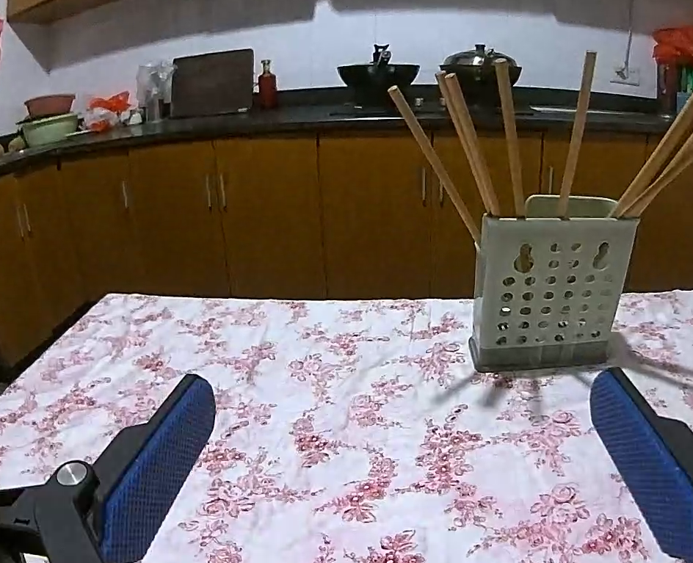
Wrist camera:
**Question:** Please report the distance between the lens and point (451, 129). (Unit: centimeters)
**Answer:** I'd say 139.8 centimeters.

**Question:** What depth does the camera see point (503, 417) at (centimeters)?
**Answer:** 33.0 centimeters from the camera.

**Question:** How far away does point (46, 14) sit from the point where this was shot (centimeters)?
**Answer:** Roughly 168.3 centimeters from the viewpoint.

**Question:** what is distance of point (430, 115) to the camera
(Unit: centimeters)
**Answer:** Its depth is about 140.8 centimeters.

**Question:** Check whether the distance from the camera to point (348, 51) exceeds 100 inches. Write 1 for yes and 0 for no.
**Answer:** 0

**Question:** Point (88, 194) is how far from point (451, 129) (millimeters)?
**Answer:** About 1454 millimeters apart.

